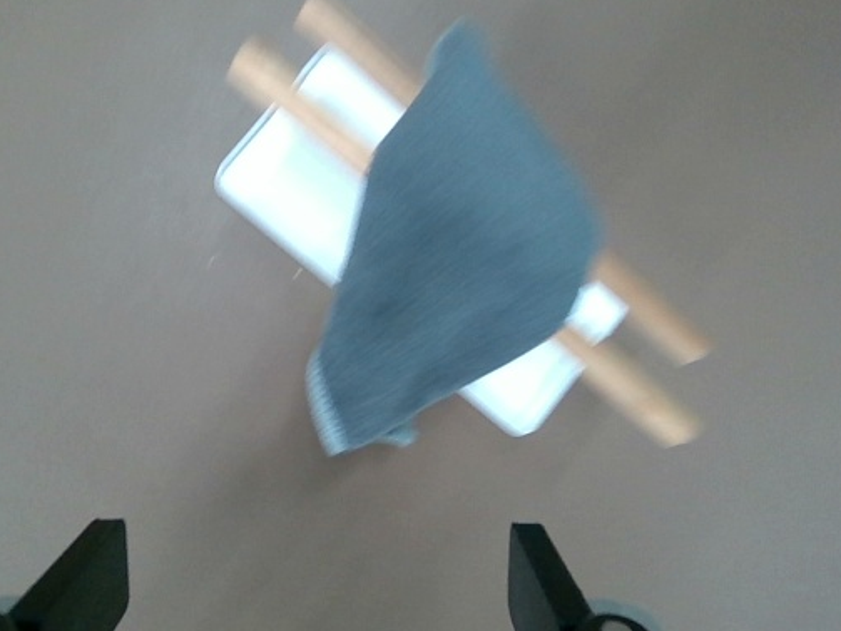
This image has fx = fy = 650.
How should I move, left or right, to get my gripper in line with the rack at [283, 166]?
Left.
With respect to the gripper, is the towel at [467, 240] located on the left or on the right?
Right.
Determine the axial distance between the fingertips and the rack at [283, 166].
Around 8.6 in.
Tell me the distance from the camera to the towel at [467, 240].
Around 9.1 in.
